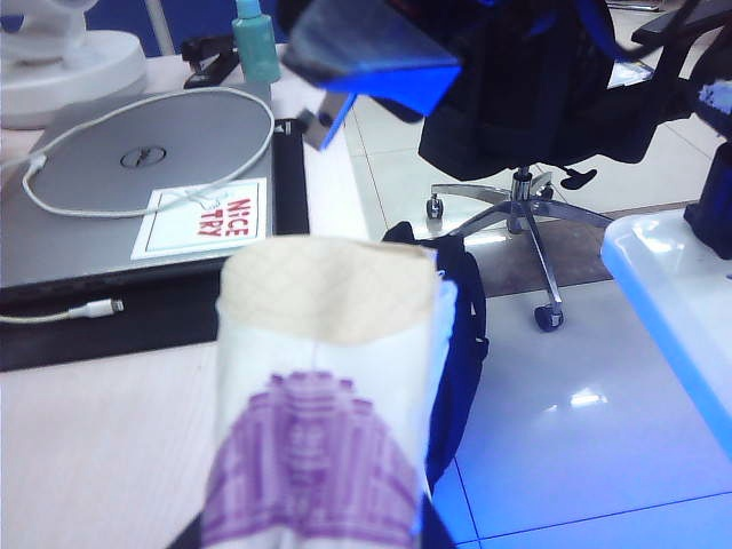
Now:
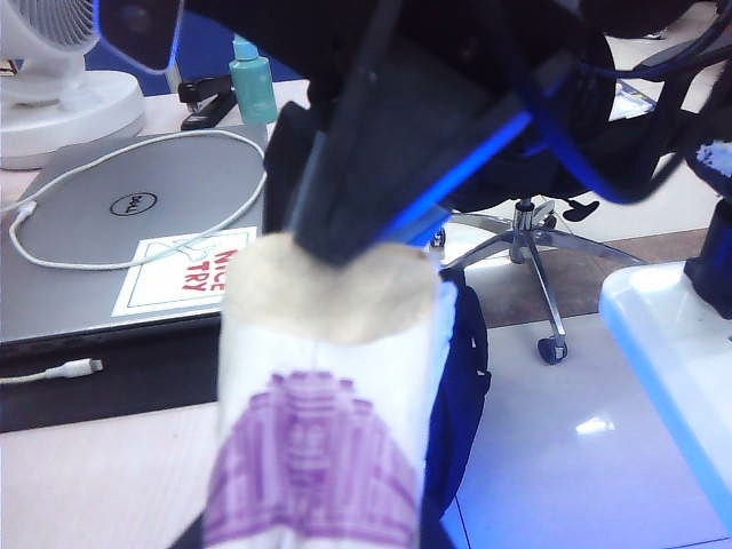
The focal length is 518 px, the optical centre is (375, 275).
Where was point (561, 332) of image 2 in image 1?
[557, 300]
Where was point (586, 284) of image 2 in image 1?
[582, 254]
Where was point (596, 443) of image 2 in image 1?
[593, 408]
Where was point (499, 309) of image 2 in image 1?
[497, 279]
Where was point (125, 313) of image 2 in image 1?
[143, 257]
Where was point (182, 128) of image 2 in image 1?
[186, 87]
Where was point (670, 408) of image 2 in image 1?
[671, 341]
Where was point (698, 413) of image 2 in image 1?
[698, 344]
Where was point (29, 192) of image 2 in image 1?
[38, 146]
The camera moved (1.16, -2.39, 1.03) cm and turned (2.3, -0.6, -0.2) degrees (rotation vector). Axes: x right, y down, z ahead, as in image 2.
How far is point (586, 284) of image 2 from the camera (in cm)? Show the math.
Same point in image 1: (582, 254)
Lens distortion: small
Corrected for the turn = (582, 254) rotated by (-2.3, 0.6, 0.2) degrees = (588, 275)
Parallax in y = 275 − 284 = -9 px, too small to triangulate
Depth ≈ 155.3 cm
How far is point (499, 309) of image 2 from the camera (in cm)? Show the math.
Same point in image 1: (497, 279)
Lens distortion: small
Corrected for the turn = (497, 279) rotated by (-2.3, 0.6, 0.2) degrees = (503, 300)
Parallax in y = 300 − 309 = -9 px, too small to triangulate
Depth ≈ 149.6 cm
